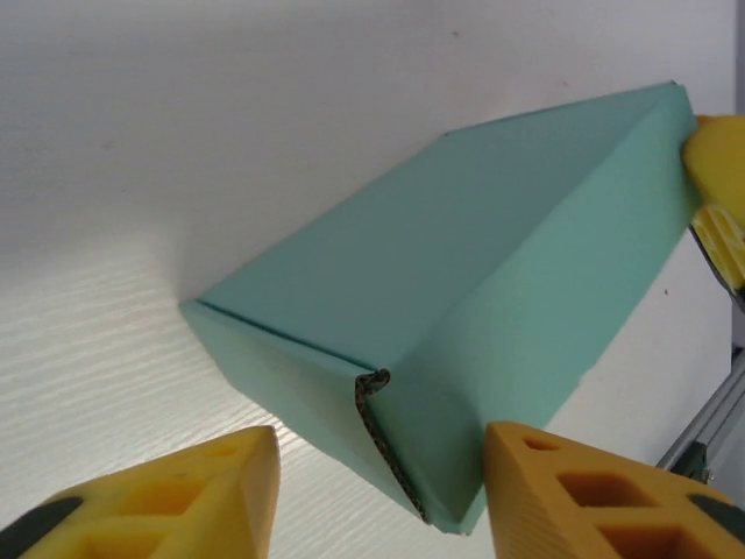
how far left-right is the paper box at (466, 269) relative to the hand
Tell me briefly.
0.7 inches to the right or so.
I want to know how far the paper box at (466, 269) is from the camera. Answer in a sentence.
The paper box at (466, 269) sits about 3.9 inches away.
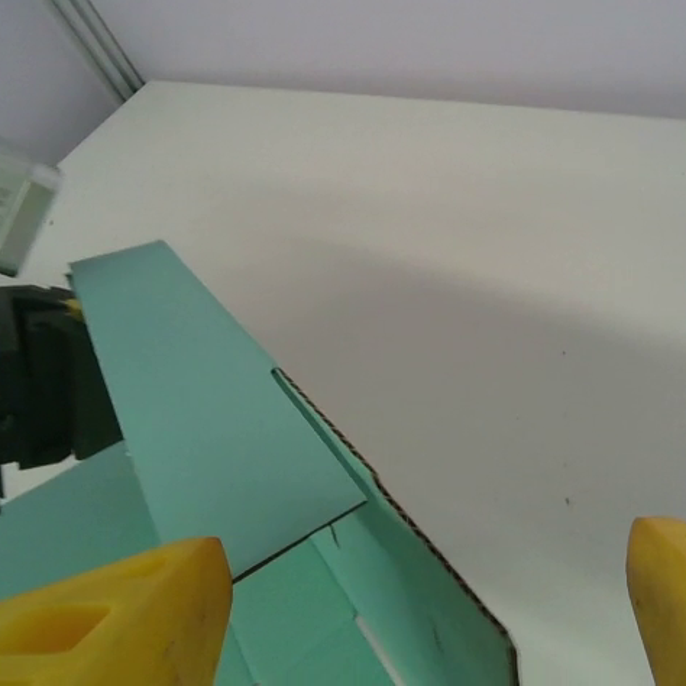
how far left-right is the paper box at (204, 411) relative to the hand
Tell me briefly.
2.3 inches to the left or so.
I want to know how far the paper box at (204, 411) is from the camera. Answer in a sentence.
The paper box at (204, 411) sits about 6.1 inches away.
